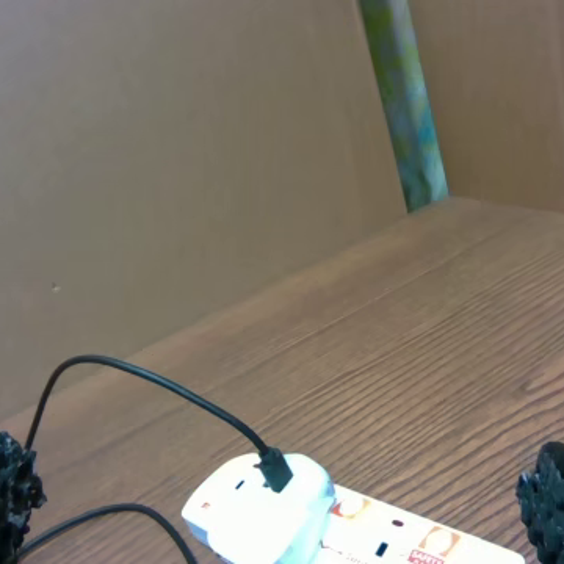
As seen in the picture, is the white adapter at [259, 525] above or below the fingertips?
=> below
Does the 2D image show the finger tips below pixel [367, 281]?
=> yes
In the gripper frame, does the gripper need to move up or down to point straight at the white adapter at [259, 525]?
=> down
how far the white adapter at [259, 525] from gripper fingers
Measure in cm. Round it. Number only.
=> 19
